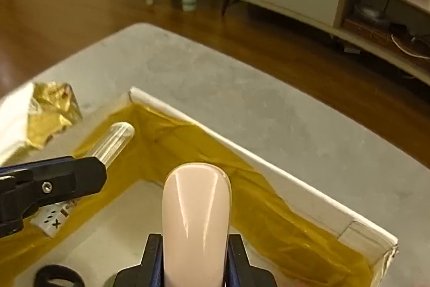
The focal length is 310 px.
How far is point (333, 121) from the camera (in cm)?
37.7
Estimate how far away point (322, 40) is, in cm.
140.6
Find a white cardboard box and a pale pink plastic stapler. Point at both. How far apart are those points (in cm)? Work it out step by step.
White cardboard box: pixel (360, 228), depth ≈ 15.7 cm
Pale pink plastic stapler: pixel (195, 233), depth ≈ 10.0 cm
Difference across the image ≈ 9.8 cm
Depth difference = 15.7 - 10.0 = 5.7 cm
Straight-line distance = √(difference across the image² + depth difference²) = √(9.8² + 5.7²) = 11.3 cm
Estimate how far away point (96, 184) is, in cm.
15.0
